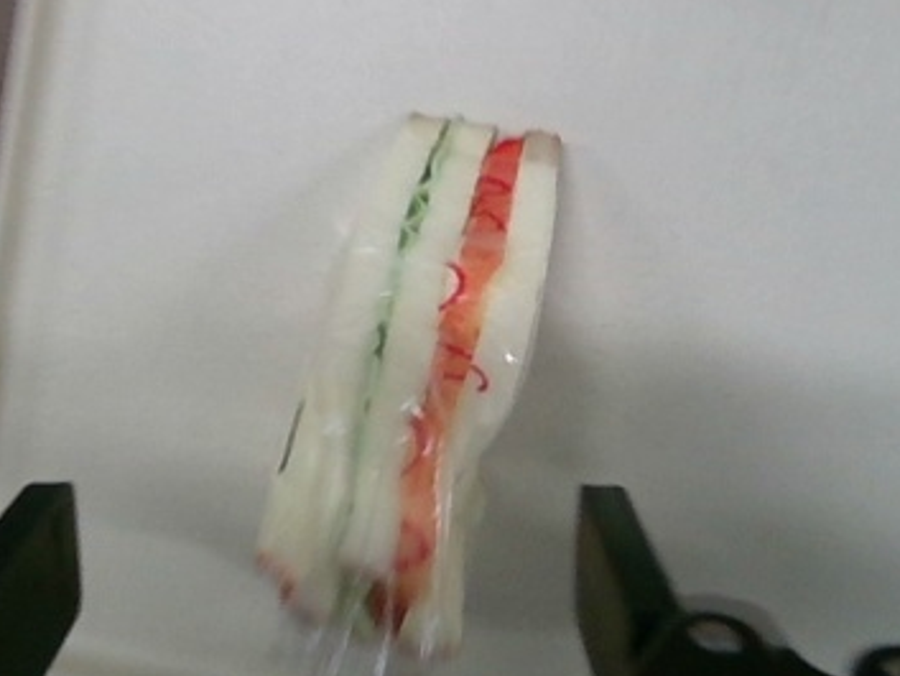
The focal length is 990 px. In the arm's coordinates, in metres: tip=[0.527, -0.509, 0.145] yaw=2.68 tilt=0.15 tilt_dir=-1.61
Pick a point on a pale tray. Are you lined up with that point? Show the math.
Pale tray: at (860, 207)
Where the gripper would land: (370, 413)
Gap right in the image ≈ 0.138 m
Gap up in the image ≈ 0.042 m
Image right, in the arm's axes = (cos(yaw), sin(yaw)) = (cos(2.68), sin(2.68)) = (-0.895, 0.445)
Image up, in the arm's axes = (-sin(yaw), cos(yaw)) = (-0.445, -0.895)
Move = gap right × image right + gap up × image up = 0.138 × (-0.895, 0.445) + 0.042 × (-0.445, -0.895) = (-0.142, 0.024) m
New position = tip + move = (0.527, -0.509) + (-0.142, 0.024) = (0.385, -0.485) m
Distance to move = √((-0.142)² + 0.024²) = 0.144 m
Lined up (within 0.02 m)? 0.144 ≥ 0.02, so no
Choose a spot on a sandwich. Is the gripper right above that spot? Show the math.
Sandwich: at (411, 373)
Where the gripper would land: (370, 413)
Gap right in the image ≈ 0.009 m
Gap up in the image ≈ 0.008 m
Image right, in the arm's axes = (cos(yaw), sin(yaw)) = (cos(2.68), sin(2.68)) = (-0.895, 0.445)
Image up, in the arm's axes = (-sin(yaw), cos(yaw)) = (-0.445, -0.895)
Move = gap right × image right + gap up × image up = 0.009 × (-0.895, 0.445) + 0.008 × (-0.445, -0.895) = (-0.012, -0.003) m
New position = tip + move = (0.527, -0.509) + (-0.012, -0.003) = (0.515, -0.512) m
Distance to move = √((-0.012)² + (-0.003)²) = 0.012 m
Lined up (within 0.02 m)? 0.012 < 0.02, so yes
